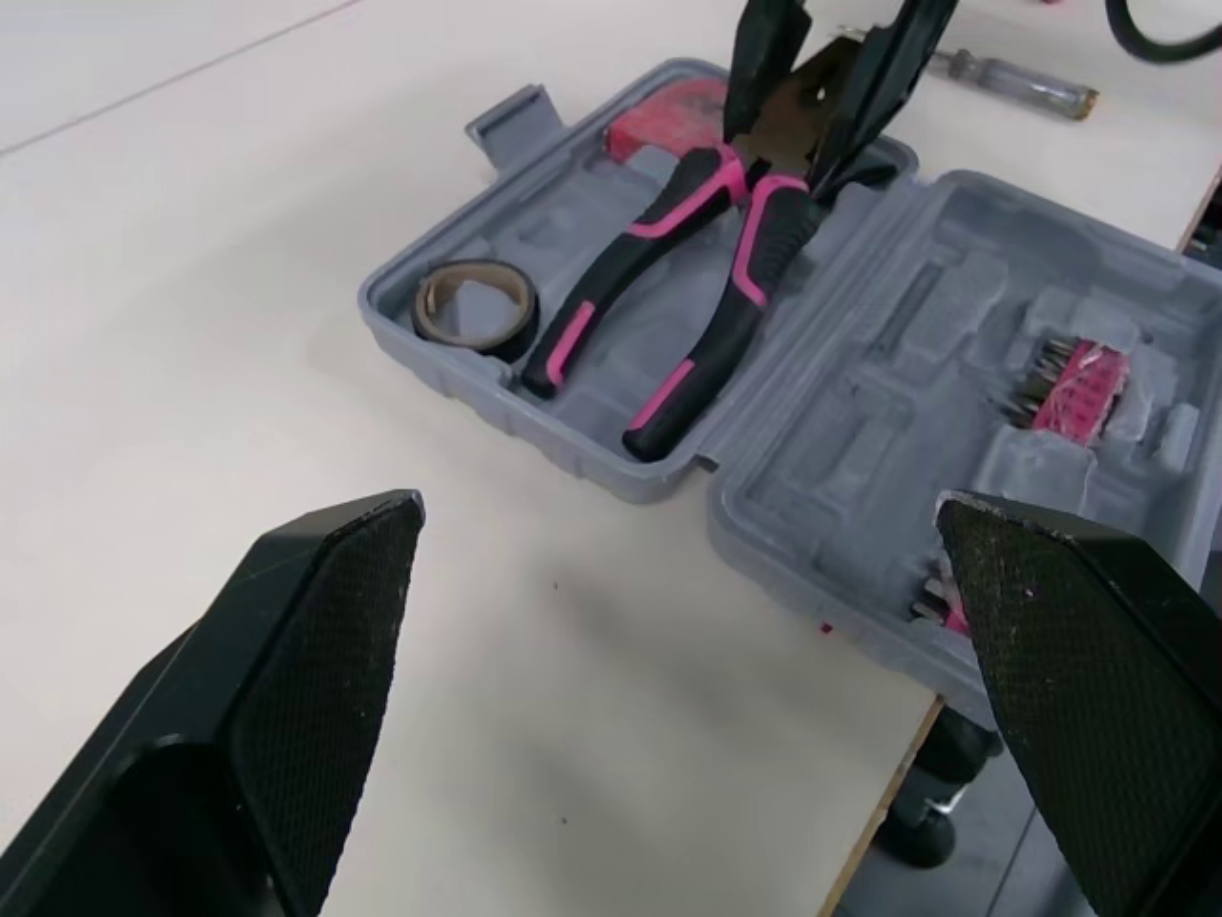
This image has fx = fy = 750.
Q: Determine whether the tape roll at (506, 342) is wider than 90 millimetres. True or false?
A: False
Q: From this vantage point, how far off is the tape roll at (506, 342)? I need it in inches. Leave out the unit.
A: 9.3
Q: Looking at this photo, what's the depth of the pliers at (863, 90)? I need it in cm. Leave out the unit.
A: 22.1
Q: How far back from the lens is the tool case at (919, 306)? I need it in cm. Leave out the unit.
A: 25.0
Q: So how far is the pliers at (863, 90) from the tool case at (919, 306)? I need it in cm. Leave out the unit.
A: 7.1
